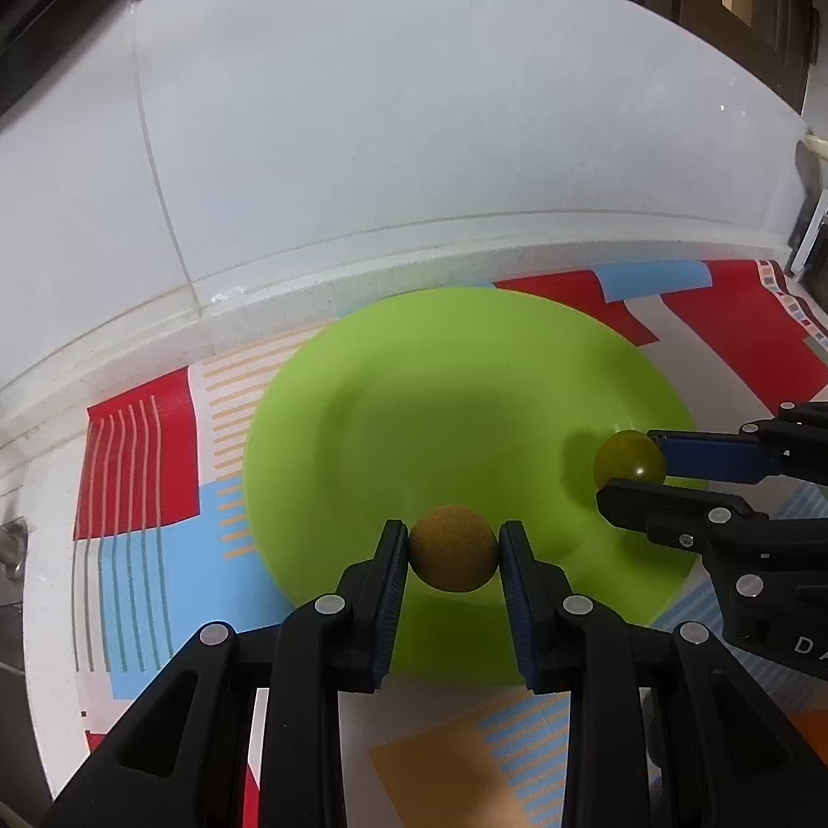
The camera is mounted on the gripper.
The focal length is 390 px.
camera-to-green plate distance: 20 cm.
